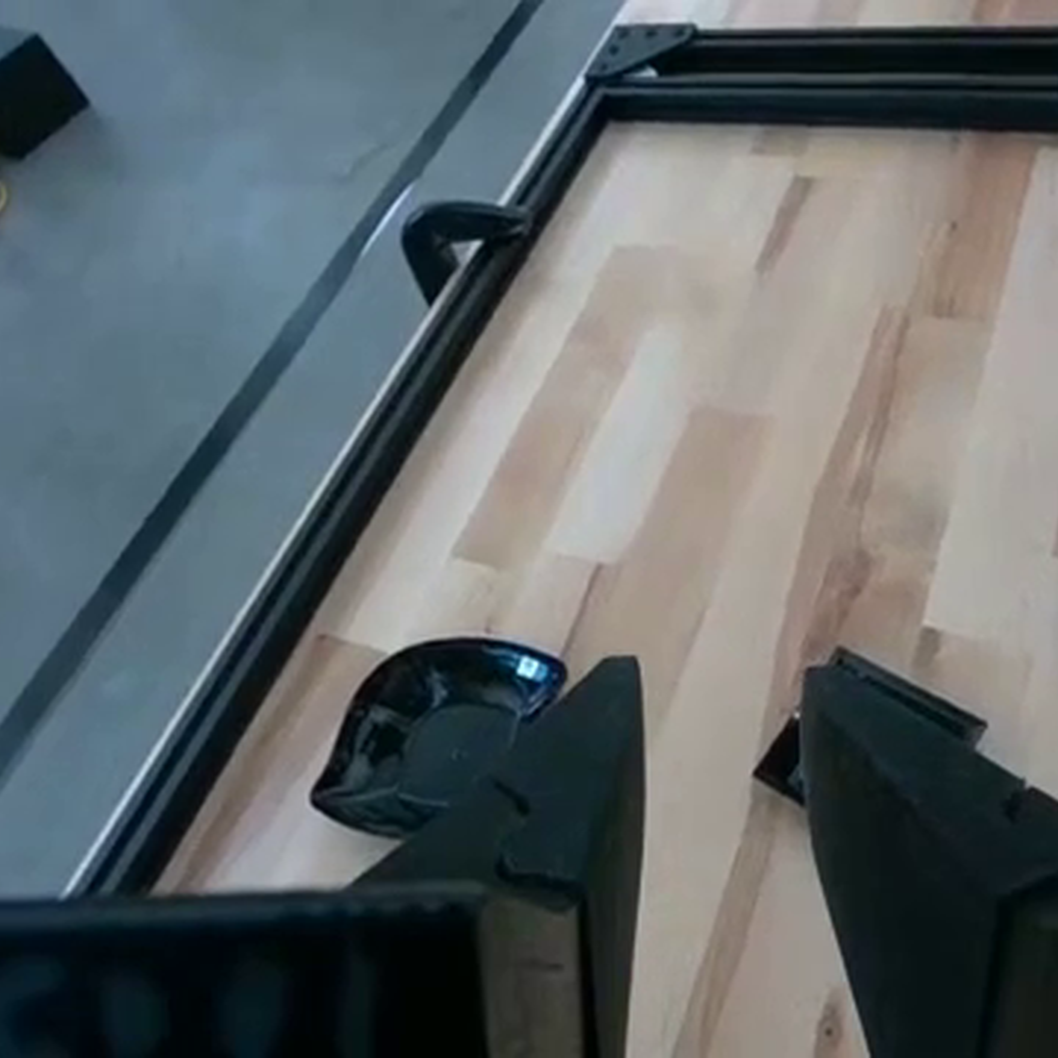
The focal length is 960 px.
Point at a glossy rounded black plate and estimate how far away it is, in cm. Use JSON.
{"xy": [442, 706], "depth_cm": 39.2}
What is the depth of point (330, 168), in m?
2.292
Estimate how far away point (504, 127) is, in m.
2.222
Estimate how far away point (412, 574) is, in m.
0.458
